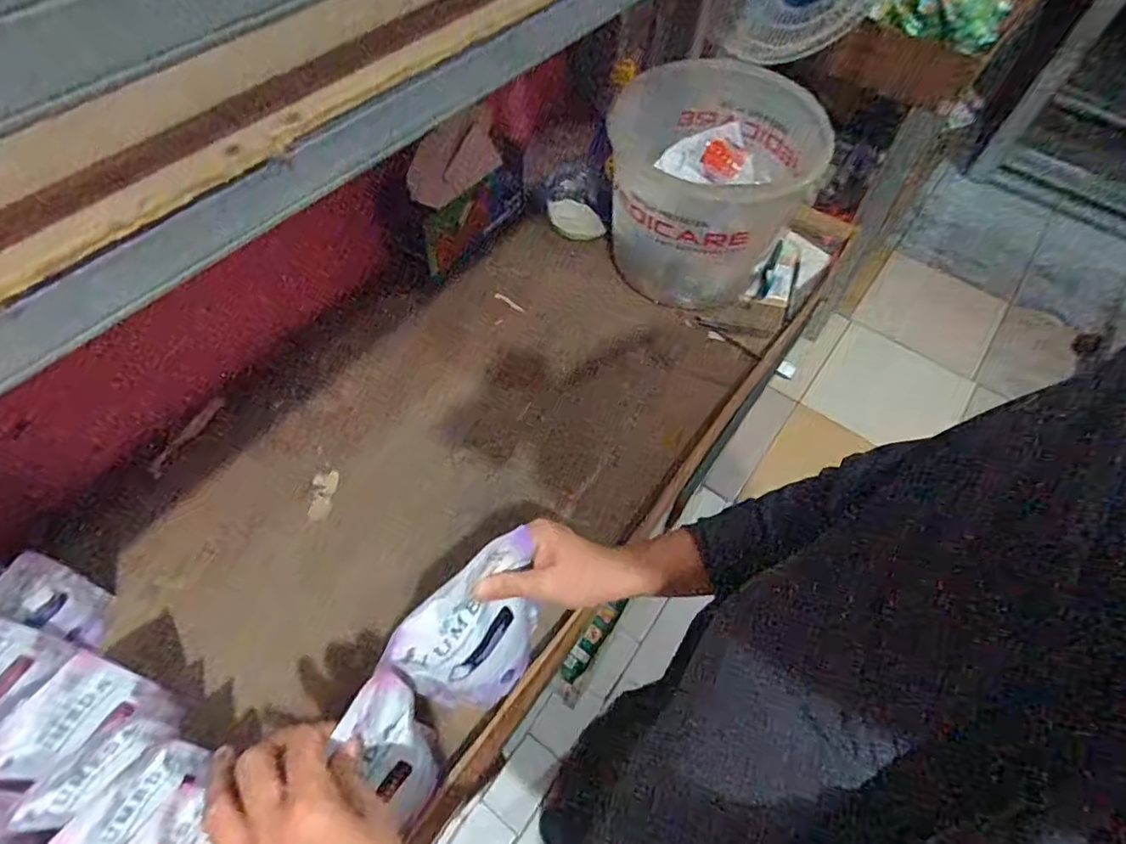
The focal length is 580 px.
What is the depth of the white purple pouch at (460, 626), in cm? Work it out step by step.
Edge pixels: (380, 665), (528, 532)
True span ≈ 15.6 cm
Span in pixels = √((528 - 380)² + (665 - 532)²) = 199 px
Depth = focal length × true span / span in pixels = 580 × 15.6 / 199 = 45.5 cm
